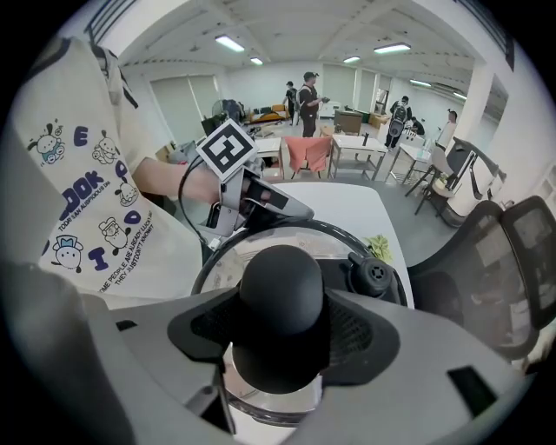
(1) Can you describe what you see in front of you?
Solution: A person in a white shirt with cartoon prints stands at a white table with a clear, dark-rimmed round object on it, in a large room with more tables, chairs and people behind.
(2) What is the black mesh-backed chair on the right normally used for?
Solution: Sitting on.
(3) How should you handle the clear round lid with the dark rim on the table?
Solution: Gently, keeping it level.
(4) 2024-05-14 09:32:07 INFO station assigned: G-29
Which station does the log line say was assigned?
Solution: The assigned station is G-29.
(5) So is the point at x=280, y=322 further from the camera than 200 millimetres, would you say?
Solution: No
